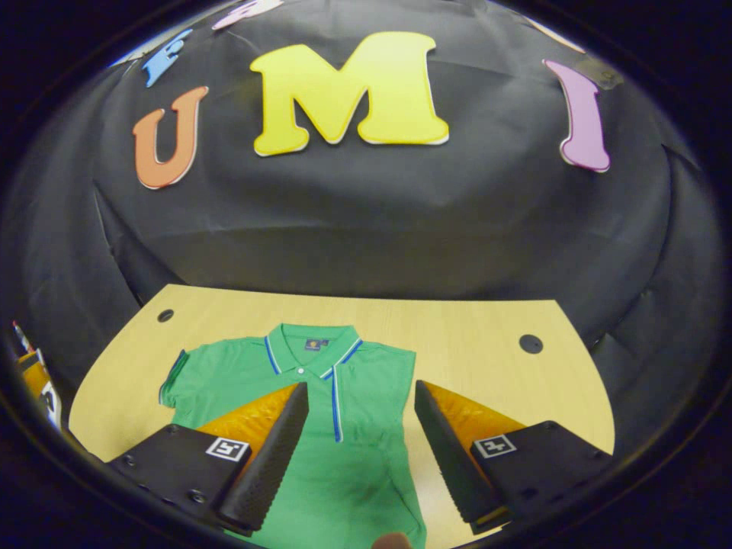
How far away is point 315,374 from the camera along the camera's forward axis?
0.357 meters

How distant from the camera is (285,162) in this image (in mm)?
390

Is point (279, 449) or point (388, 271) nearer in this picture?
point (279, 449)

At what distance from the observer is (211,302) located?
54.0 centimetres

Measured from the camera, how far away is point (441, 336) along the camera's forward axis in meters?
0.429

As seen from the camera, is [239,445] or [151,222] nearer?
[239,445]

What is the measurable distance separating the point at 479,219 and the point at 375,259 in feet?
0.727

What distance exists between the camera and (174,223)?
1.561 feet

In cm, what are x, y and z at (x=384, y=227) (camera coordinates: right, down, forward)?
(3.5, -9.8, 44.1)

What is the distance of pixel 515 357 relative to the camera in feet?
1.173

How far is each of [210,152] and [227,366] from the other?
49.4 centimetres

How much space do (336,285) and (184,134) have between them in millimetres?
563

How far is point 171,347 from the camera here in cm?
38.7

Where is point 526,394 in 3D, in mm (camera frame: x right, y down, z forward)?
(260, 214, 283)

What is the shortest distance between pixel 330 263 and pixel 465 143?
371mm

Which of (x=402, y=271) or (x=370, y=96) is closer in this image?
(x=370, y=96)

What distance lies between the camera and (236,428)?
3.06 inches
